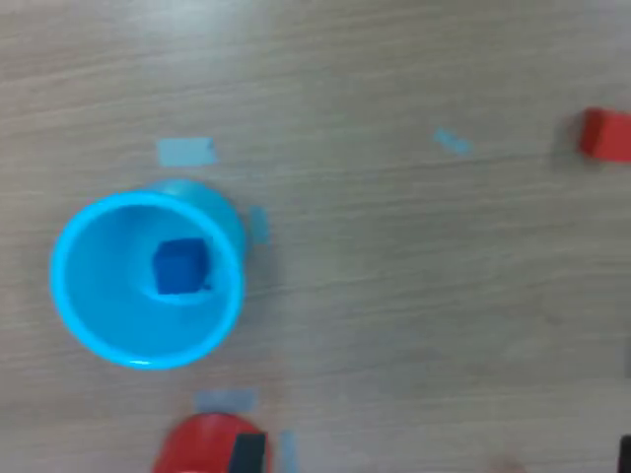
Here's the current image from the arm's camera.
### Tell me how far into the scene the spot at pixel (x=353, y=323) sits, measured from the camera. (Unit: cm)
It's 40.2 cm away.

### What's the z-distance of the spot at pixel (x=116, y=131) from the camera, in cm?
36.3 cm or so.

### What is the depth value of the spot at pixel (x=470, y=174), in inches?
Depth: 14.5 in.

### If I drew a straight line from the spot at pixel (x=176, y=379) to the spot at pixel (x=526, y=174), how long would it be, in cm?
26.7 cm

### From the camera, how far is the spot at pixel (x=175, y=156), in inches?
It's roughly 14.5 in from the lens.

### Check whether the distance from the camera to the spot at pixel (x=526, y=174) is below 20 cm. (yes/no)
no

